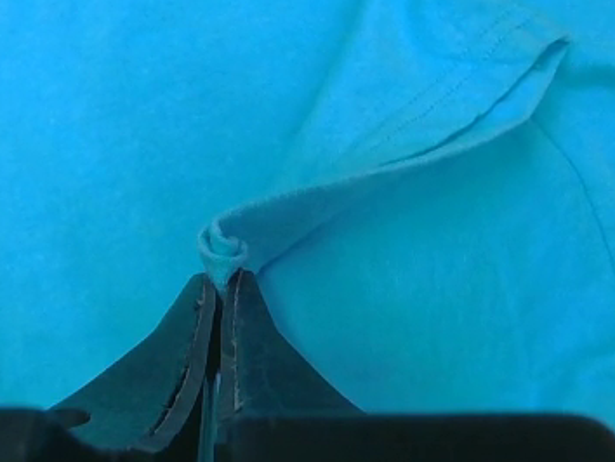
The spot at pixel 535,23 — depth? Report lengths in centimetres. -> Looks like 23.7cm.
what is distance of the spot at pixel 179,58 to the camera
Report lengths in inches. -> 10.3in from the camera.
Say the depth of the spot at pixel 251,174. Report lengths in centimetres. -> Roughly 25.7cm from the viewpoint.
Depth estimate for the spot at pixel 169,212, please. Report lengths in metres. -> Maybe 0.259m.
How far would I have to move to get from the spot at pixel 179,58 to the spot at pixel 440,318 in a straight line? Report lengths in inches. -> roughly 5.4in
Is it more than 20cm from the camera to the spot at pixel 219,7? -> Yes
